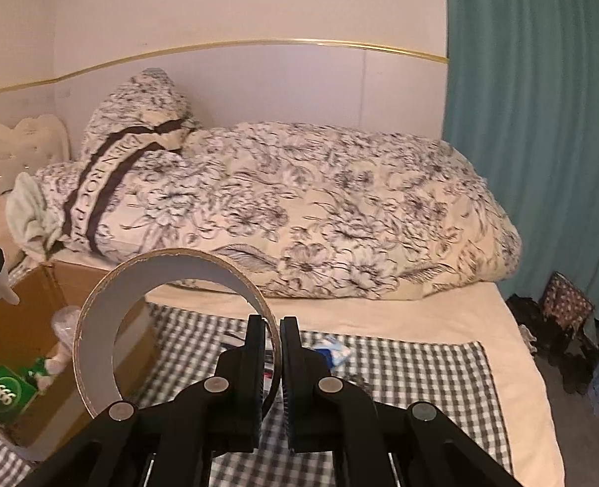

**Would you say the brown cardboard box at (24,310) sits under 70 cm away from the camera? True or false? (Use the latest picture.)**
True.

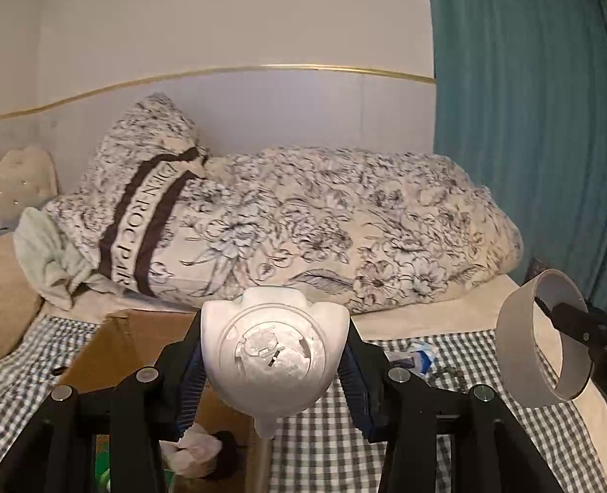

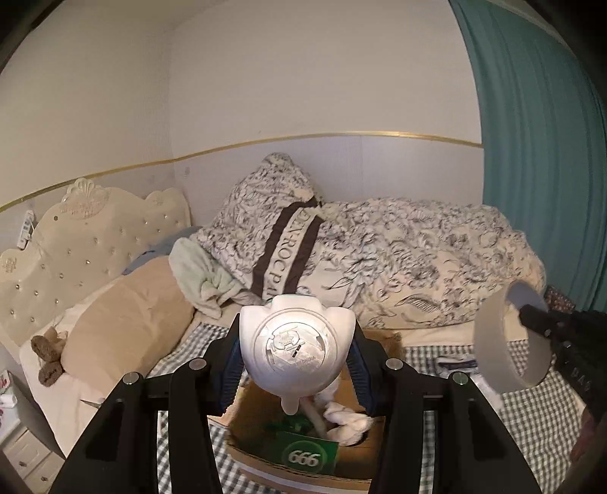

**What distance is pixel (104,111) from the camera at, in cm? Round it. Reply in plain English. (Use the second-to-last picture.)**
Looking through the camera, pixel (104,111) is about 111 cm away.

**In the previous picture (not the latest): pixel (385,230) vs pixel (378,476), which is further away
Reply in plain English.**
Between pixel (385,230) and pixel (378,476), the more distant from the lens is pixel (385,230).

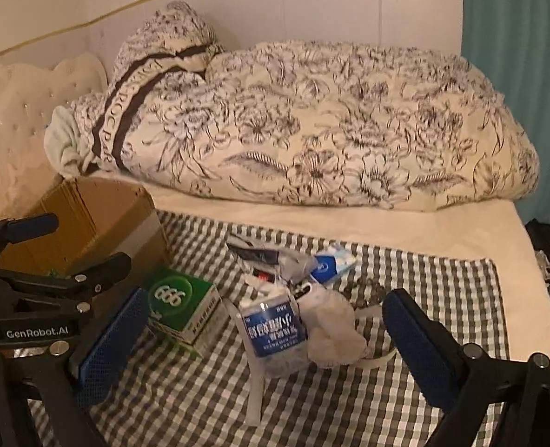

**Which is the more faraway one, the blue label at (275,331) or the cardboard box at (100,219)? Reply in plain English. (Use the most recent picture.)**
Out of the blue label at (275,331) and the cardboard box at (100,219), the one further from the camera is the cardboard box.

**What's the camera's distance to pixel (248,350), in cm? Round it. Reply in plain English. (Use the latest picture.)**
Pixel (248,350) is at a depth of 33 cm.

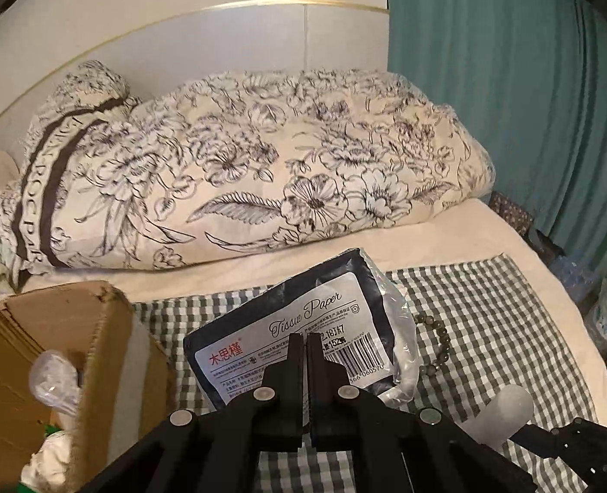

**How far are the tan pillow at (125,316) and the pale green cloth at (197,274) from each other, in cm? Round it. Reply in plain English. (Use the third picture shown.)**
The direct distance between the tan pillow at (125,316) and the pale green cloth at (197,274) works out to 27 cm.

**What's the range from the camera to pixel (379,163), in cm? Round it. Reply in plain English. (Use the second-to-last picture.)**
Seen from the camera, pixel (379,163) lies at a depth of 49 cm.

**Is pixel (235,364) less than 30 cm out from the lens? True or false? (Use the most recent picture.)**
True.

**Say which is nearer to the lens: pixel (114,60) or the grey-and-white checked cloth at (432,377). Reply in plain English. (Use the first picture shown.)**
Of the grey-and-white checked cloth at (432,377) and pixel (114,60), the one nearer the lens is the grey-and-white checked cloth at (432,377).

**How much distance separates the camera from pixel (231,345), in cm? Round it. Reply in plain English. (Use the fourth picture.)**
The depth at pixel (231,345) is 35 cm.

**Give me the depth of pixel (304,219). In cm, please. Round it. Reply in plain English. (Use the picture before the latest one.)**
Pixel (304,219) lies at roughly 53 cm from the camera.

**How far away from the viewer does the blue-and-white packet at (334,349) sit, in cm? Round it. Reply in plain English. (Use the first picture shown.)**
Seen from the camera, the blue-and-white packet at (334,349) lies at a depth of 45 cm.

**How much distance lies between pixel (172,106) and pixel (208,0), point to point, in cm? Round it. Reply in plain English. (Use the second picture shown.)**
Measured point to point, pixel (172,106) and pixel (208,0) are 56 cm apart.

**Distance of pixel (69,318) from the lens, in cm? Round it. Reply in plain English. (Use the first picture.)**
Looking through the camera, pixel (69,318) is about 36 cm away.

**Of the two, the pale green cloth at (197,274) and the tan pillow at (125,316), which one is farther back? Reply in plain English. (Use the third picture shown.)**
Of the pale green cloth at (197,274) and the tan pillow at (125,316), the more remote from the camera is the pale green cloth.

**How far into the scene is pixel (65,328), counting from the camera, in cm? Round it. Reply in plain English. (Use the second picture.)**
Pixel (65,328) has a depth from the camera of 47 cm.

